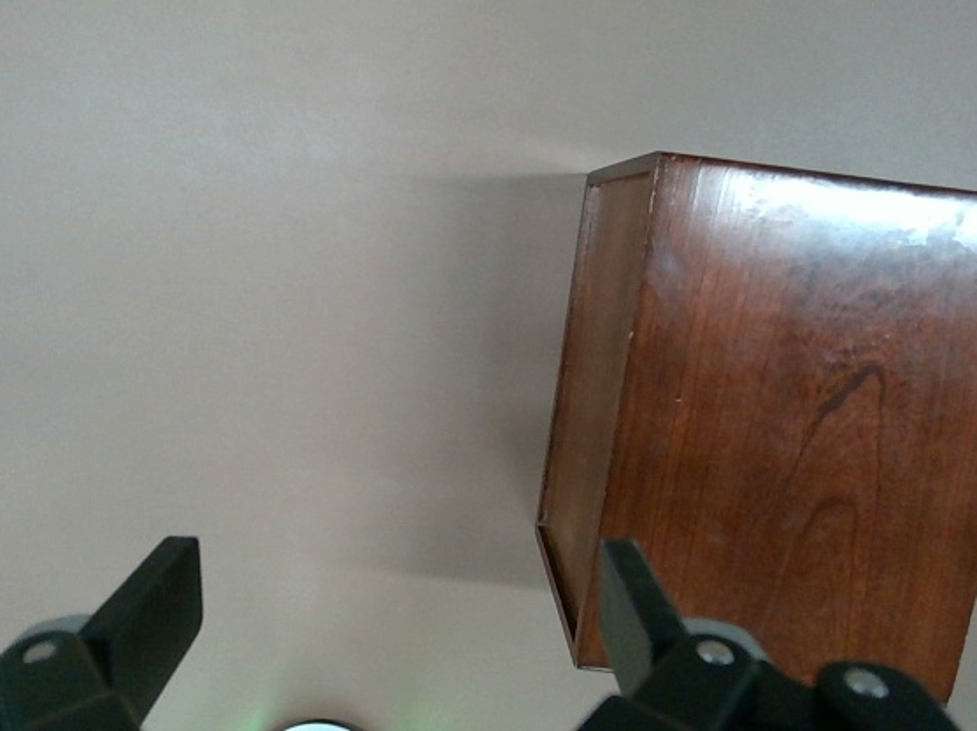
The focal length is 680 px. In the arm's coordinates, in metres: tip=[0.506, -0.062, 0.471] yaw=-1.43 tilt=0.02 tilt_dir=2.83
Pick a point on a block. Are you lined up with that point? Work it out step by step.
Block: at (777, 414)
Going straight down, the gripper lands at: (436, 330)
Error right in the picture: about 0.222 m
Error up in the picture: about -0.032 m
Picture right, in the arm's axes = (cos(yaw), sin(yaw)) = (cos(-1.43), sin(-1.43)) = (0.140, -0.990)
Picture up, in the arm's axes = (-sin(yaw), cos(yaw)) = (0.990, 0.140)
Move = error right * picture right + error up * picture up = 0.222 * (0.140, -0.990) + (-0.032) * (0.990, 0.140) = (-0.001, -0.224) m
Target = tip + move = (0.506, -0.062) + (-0.001, -0.224) = (0.505, -0.286) m
Distance to move = sqrt((-0.001)^2 + (-0.224)^2) = 0.224 m
Lined up (within 0.02 m)? 0.224 >= 0.02, so no
